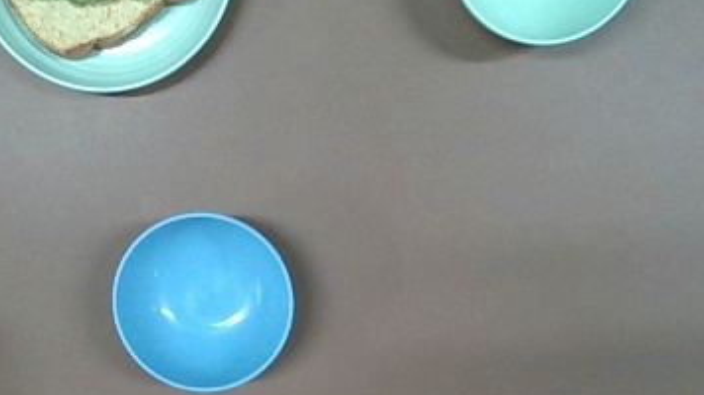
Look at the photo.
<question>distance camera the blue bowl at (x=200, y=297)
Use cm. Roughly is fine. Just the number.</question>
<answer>62</answer>
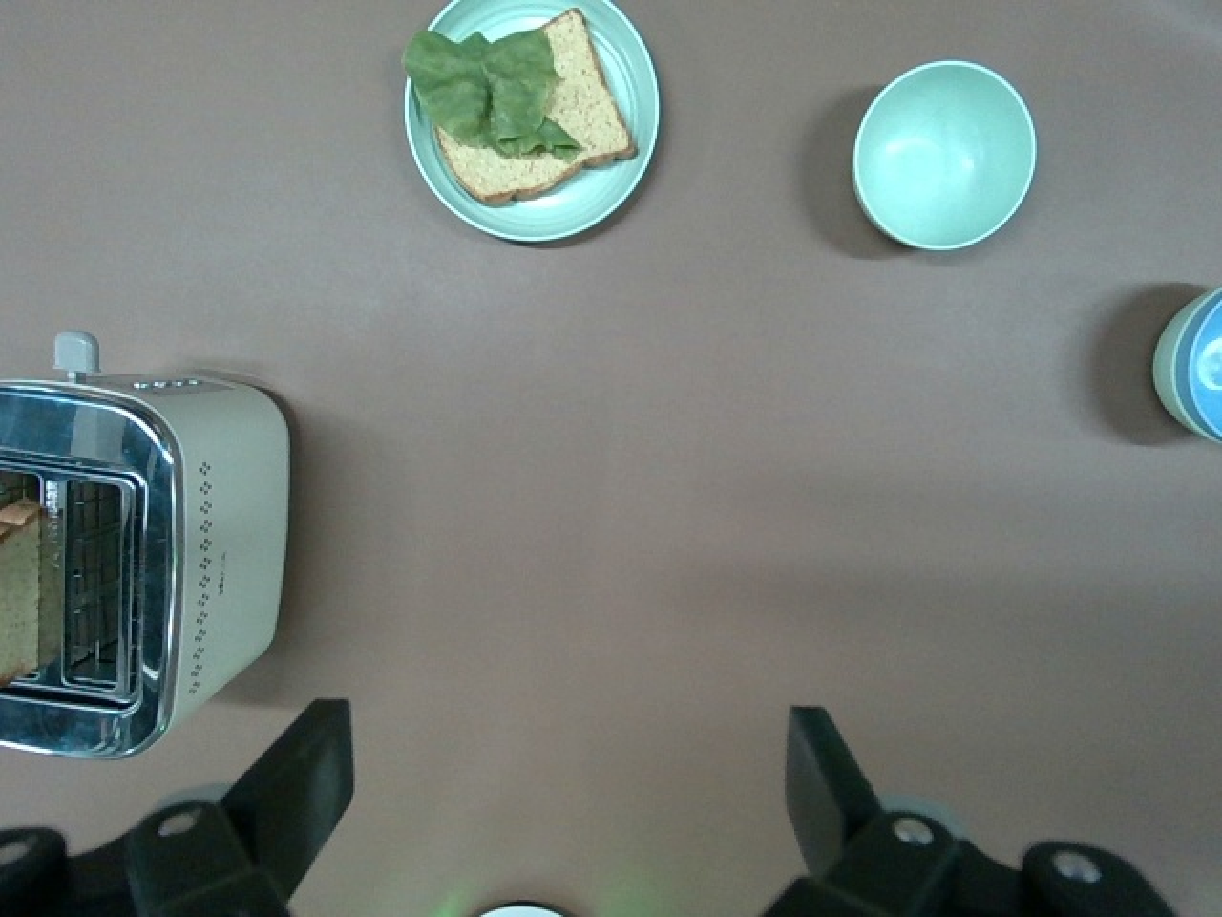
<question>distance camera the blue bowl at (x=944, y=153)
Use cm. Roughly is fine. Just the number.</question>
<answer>58</answer>
